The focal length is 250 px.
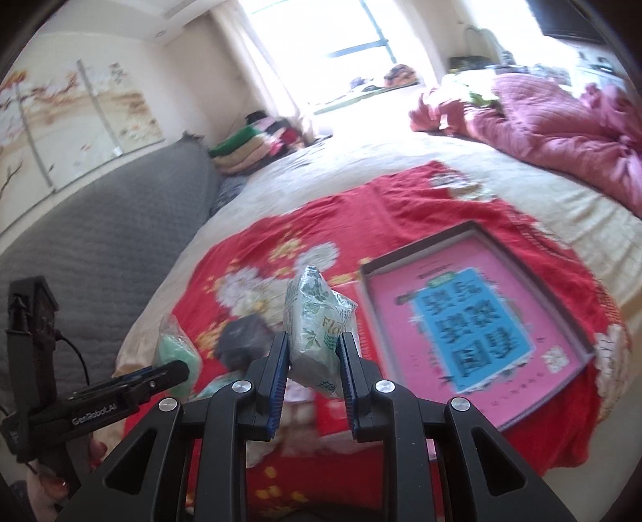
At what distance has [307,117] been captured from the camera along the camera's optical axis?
2.255 meters

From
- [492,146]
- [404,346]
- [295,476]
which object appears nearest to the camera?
[295,476]

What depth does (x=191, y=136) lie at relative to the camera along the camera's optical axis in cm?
164.3

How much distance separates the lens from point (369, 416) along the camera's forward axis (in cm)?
6.7

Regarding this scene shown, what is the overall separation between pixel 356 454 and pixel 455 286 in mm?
260

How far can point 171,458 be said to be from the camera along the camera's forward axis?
0.043 metres

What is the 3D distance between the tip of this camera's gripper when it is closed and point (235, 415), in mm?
72

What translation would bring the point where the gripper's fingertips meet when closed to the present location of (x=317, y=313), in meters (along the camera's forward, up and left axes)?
(0.005, 0.015, 0.000)

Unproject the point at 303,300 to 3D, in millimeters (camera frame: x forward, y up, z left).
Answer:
(140, -15, 7)

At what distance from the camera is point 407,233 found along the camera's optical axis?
46.2 centimetres

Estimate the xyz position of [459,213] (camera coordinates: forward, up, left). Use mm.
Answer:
(417, 119, -279)

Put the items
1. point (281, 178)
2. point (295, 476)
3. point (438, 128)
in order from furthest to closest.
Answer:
point (281, 178) → point (438, 128) → point (295, 476)

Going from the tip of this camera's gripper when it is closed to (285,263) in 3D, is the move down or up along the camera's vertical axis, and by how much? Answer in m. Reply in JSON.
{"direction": "up", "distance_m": 0.064}

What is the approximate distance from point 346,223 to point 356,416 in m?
0.559

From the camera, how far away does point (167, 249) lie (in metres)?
1.007

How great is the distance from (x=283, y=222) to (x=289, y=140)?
73.59 inches

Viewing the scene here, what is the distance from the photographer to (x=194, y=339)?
1.609 ft

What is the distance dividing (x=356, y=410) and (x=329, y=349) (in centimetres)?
4.9

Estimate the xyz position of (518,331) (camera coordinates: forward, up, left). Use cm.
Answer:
(22.2, -7.0, -24.7)

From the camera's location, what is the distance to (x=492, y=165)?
528mm

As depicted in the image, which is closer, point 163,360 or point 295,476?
point 163,360

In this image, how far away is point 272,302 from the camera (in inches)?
19.05

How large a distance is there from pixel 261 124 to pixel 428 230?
227.6cm

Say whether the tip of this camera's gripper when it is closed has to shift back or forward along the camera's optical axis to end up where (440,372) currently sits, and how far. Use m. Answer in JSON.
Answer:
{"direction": "forward", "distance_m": 0.115}

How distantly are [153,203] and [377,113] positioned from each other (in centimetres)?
257.8

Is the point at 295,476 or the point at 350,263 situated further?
the point at 350,263

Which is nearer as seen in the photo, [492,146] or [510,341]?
[510,341]
